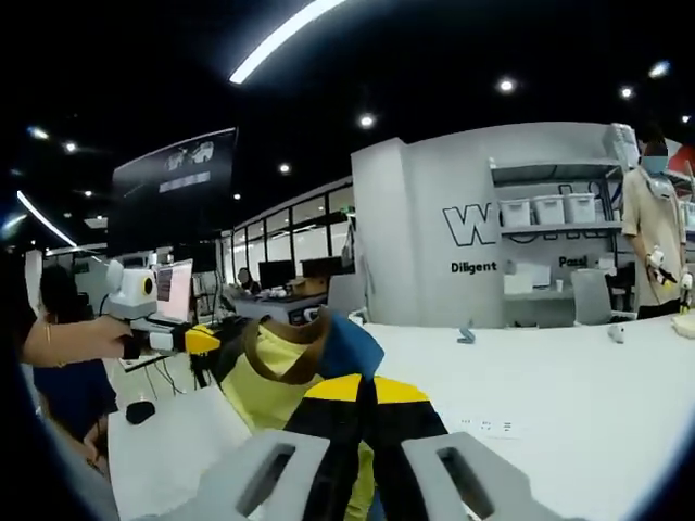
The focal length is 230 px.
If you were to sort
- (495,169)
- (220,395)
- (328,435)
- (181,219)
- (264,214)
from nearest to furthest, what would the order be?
(328,435)
(220,395)
(181,219)
(495,169)
(264,214)

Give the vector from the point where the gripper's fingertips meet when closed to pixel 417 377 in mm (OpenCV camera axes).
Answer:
(142, 228, 431)

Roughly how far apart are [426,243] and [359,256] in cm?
80.6

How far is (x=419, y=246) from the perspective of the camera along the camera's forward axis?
105.47 inches

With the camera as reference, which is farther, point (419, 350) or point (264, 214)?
point (264, 214)

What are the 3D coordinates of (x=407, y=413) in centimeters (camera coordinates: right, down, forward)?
(1.8, 5.2, 7.2)

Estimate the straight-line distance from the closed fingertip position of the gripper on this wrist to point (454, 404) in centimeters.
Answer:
40.9

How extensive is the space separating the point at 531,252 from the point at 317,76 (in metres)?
2.950

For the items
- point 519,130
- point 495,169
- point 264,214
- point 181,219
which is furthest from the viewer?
point 264,214

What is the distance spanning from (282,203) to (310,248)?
1.380m

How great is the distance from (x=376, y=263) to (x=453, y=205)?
114.3cm

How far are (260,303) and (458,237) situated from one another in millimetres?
2377

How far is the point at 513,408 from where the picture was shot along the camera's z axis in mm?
330

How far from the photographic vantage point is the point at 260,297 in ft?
8.563

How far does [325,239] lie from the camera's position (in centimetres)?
411.0

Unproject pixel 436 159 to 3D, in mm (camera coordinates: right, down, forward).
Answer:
(934, -1395, 2485)

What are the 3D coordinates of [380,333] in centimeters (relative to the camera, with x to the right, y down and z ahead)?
(8.9, 27.1, 97.6)

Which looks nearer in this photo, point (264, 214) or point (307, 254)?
point (307, 254)

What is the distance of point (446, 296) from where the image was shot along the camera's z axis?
2.542 metres

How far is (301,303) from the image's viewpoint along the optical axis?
2.290 metres

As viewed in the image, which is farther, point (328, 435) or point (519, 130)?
point (519, 130)

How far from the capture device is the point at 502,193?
206.5cm

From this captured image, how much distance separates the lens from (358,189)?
2809 millimetres

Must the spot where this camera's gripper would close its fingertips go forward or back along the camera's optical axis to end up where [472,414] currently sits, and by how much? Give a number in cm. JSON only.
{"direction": "forward", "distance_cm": 22.9}

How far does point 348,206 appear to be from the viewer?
375.7 cm

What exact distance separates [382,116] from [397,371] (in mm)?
3049

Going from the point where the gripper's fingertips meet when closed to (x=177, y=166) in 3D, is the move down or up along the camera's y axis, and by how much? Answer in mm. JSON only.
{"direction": "up", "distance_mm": 399}
